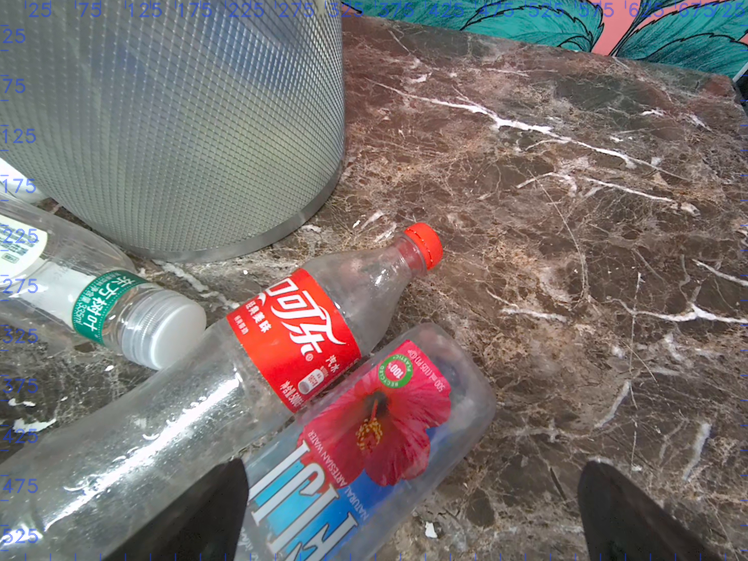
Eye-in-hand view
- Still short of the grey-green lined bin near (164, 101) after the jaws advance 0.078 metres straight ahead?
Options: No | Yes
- Yes
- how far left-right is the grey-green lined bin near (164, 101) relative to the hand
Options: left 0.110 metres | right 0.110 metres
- left 0.110 metres
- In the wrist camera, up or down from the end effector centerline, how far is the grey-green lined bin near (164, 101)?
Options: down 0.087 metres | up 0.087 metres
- up 0.087 metres
